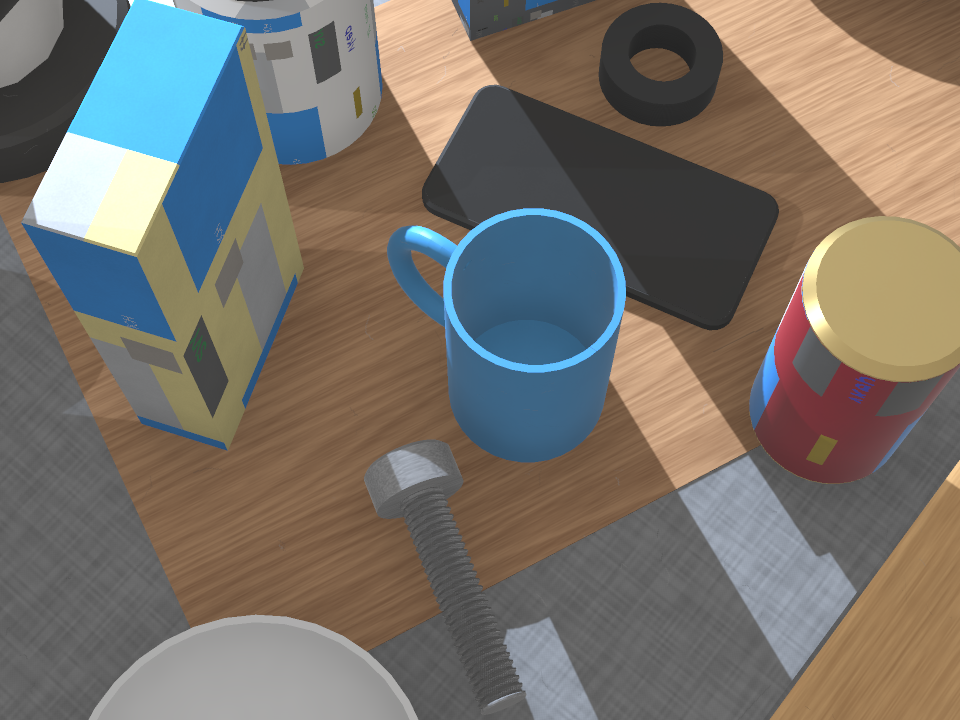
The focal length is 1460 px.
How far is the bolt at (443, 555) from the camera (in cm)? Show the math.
True size ~ 11.0 cm
Edges: (400, 447), (504, 708)
Size in pixels = sqrt((504 - 400)**2 + (708 - 447)**2) = 281 px
Distance = focal length * true size / size in pixels = 1460 * 11.0 / 281 = 57.2 cm
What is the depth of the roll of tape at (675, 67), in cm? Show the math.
True size ~ 5.6 cm
Edges: (601, 50), (717, 78)
Size in pixels = sqrt((717 - 601)**2 + (78 - 50)**2) = 119 px
Distance = focal length * true size / size in pixels = 1460 * 5.6 / 119 = 68.7 cm
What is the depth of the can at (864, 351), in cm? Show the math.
True size ~ 6.3 cm
Edges: (784, 315), (943, 387)
Size in pixels = sqrt((943 - 784)**2 + (387 - 315)**2) = 175 px
Distance = focal length * true size / size in pixels = 1460 * 6.3 / 175 = 52.6 cm
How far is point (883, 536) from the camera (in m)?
0.613
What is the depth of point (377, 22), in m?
0.715
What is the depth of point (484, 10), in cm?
69.2
